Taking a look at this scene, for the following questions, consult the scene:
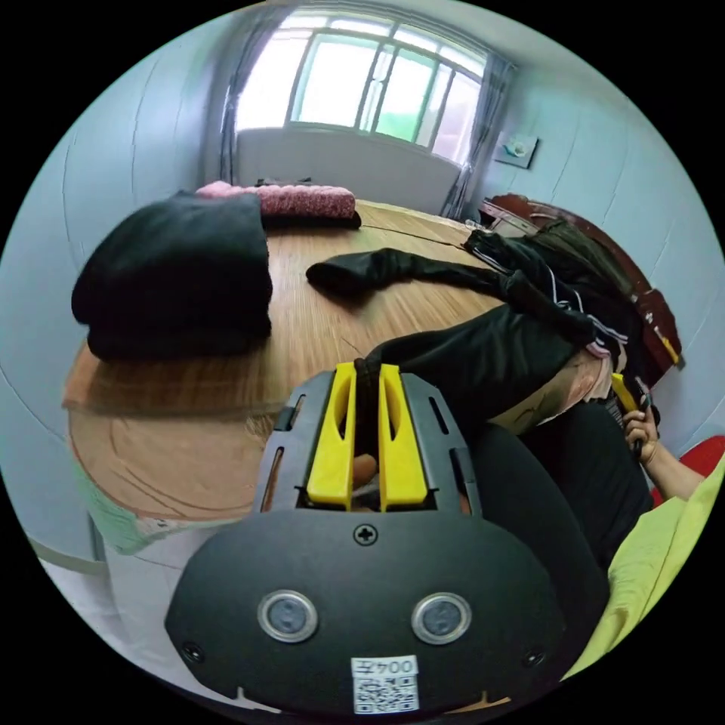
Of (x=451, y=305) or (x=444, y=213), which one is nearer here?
(x=451, y=305)

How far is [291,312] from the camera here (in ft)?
1.095

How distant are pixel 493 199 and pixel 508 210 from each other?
303 millimetres

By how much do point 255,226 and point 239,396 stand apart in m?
0.225

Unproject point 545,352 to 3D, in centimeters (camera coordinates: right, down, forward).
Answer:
(44.0, -4.2, 40.8)

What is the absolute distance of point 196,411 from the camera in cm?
19.7

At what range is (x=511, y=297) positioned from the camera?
543 mm

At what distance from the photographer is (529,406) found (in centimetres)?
37.7

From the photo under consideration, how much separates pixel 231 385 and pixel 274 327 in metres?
0.116

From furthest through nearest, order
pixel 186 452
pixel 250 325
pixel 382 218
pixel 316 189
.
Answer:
pixel 382 218 → pixel 316 189 → pixel 250 325 → pixel 186 452

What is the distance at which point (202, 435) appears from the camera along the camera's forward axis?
0.186m

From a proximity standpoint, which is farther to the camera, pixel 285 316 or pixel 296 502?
pixel 285 316

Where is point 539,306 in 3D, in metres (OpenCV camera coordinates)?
(0.525, -0.188, 0.496)

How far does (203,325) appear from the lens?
0.214 m

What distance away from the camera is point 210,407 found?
204 millimetres

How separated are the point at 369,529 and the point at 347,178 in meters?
2.745

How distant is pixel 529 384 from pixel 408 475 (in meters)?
0.422

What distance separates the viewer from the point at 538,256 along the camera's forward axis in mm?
720

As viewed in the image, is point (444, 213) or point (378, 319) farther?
point (444, 213)

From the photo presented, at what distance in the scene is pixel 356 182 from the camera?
1.824 m

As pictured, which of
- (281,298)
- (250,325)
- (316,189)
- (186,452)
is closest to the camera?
(186,452)

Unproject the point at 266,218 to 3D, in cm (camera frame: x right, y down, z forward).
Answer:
(-34.1, -52.4, 58.3)

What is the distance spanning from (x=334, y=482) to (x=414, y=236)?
3.333 ft
